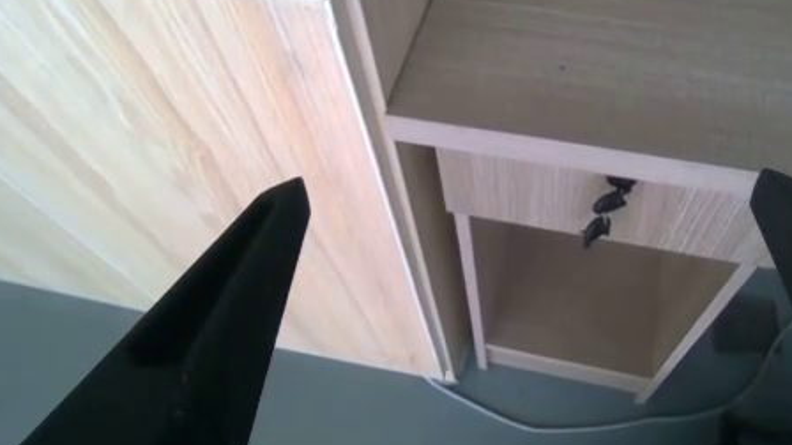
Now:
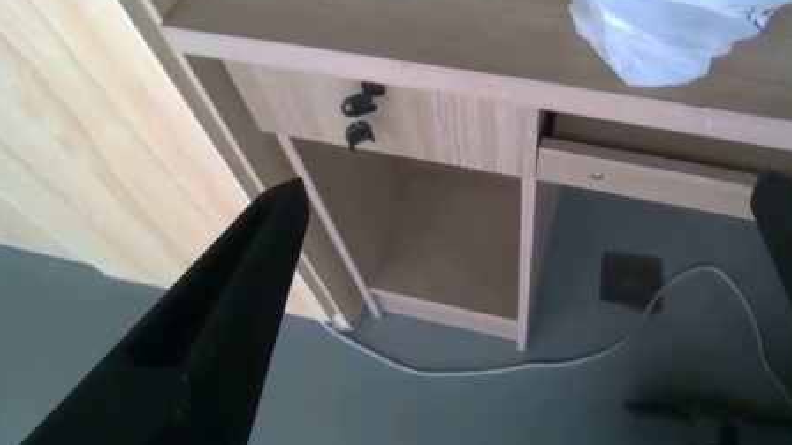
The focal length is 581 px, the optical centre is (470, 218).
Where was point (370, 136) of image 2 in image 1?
[607, 229]
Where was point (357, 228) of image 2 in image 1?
[488, 288]
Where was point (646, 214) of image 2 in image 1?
hidden
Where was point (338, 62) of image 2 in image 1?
[605, 160]
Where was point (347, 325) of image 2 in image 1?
[453, 379]
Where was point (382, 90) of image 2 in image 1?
[630, 184]
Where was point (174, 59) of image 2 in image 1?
[384, 147]
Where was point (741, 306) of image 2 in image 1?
out of view
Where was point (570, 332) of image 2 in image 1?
[689, 383]
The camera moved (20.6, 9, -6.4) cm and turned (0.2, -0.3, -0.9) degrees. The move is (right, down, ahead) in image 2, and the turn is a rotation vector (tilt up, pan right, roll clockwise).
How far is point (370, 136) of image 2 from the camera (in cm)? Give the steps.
In image 1: (607, 229)
Lens distortion: small
Without the rotation = (607, 229) rotated by (-0.2, 0.3, 0.9) degrees = (610, 233)
Shift in x = 610 - 370 = 240 px
Pixels from centre = 610 - 470 = 140 px
Depth = (focal length · move right - pixels from centre · move ahead) / shift = (581 · 20.6 - 140 · (-6.4)) / 240 = (11968.6 - (-896)) / 240 = 12864.6 / 240 = 53.6 cm
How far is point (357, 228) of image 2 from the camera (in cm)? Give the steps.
In image 1: (488, 288)
Lens distortion: small
Without the rotation = (488, 288) rotated by (-0.2, 0.3, 0.9) degrees = (490, 290)
Shift in x = 490 - 357 = 133 px
Pixels from centre = 490 - 470 = 20 px
Depth = (focal length · move right - pixels from centre · move ahead) / shift = (581 · 20.6 - 20 · (-6.4)) / 133 = (11968.6 - (-128)) / 133 = 12096.6 / 133 = 91.0 cm
